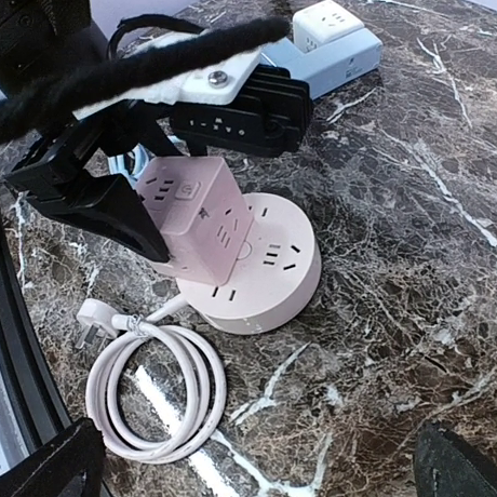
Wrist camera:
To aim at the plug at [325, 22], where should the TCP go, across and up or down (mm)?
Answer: 67mm to the right / 166mm up
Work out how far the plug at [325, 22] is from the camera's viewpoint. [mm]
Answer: 324mm
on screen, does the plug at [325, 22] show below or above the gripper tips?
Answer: above
